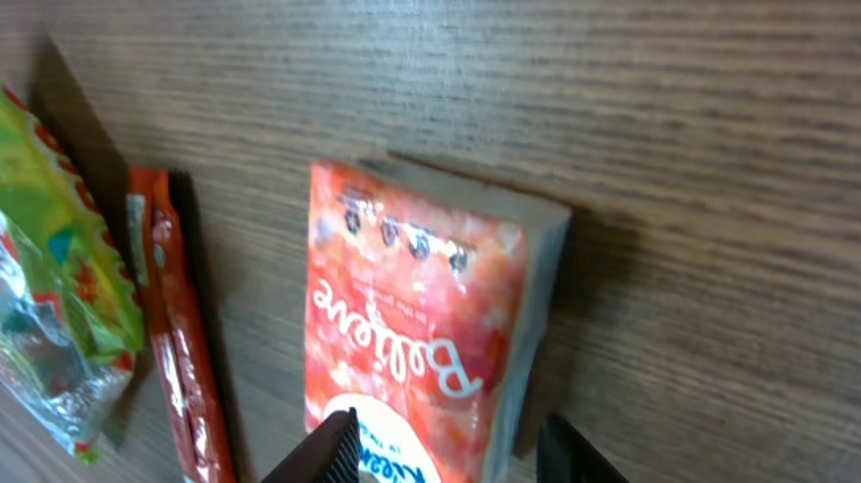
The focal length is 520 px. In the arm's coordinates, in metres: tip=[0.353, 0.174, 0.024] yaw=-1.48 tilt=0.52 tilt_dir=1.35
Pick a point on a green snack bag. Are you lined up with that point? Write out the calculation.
Green snack bag: at (62, 377)
Going straight down, the gripper lands at: (459, 420)
Offset right in the image ≈ -0.209 m
Offset up in the image ≈ -0.059 m (measured in the arm's xy plane; from this camera angle, the point appears above the landing spot)
Image right, in the arm's axes = (cos(yaw), sin(yaw)) = (cos(-1.48), sin(-1.48)) = (0.091, -0.996)
Image up, in the arm's axes = (-sin(yaw), cos(yaw)) = (0.996, 0.091)
Move = offset right * image right + offset up * image up = -0.209 * (0.091, -0.996) + (-0.059) * (0.996, 0.091) = (-0.078, 0.203) m
Goal = tip + move = (0.353, 0.174) + (-0.078, 0.203) = (0.275, 0.377) m
Length of the move = sqrt((-0.078)^2 + 0.203^2) = 0.217 m
Lined up (within 0.02 m)? 0.217 >= 0.02, so no
